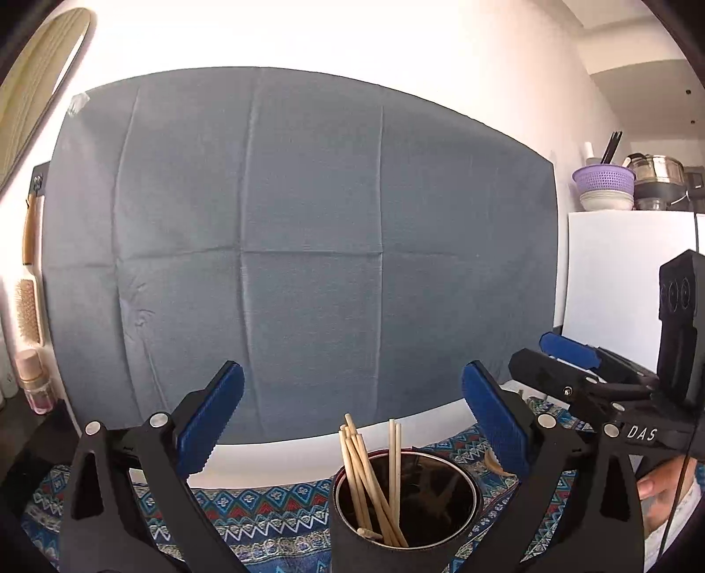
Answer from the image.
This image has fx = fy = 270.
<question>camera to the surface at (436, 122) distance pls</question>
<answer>That's 0.425 metres.</answer>
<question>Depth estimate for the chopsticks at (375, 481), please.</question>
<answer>0.161 metres from the camera.</answer>
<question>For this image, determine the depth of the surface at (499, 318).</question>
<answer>Somewhere near 0.534 metres.</answer>
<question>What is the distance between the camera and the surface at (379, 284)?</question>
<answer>It's roughly 0.414 metres from the lens.</answer>
